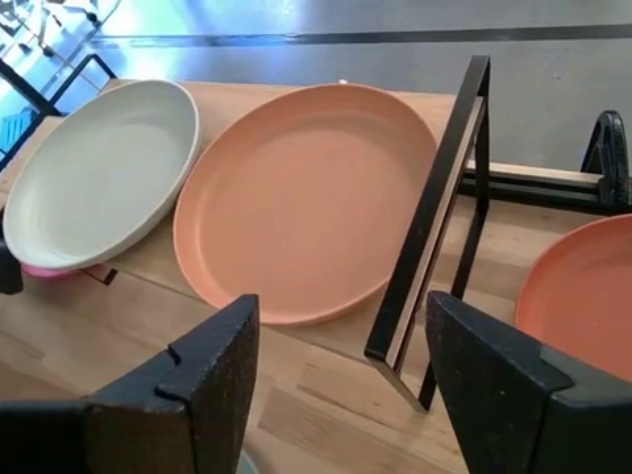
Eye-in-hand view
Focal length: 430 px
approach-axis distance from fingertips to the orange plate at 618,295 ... 20.0 cm
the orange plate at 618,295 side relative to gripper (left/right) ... right
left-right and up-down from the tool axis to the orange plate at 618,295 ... right 23.6 cm; down 10.3 cm
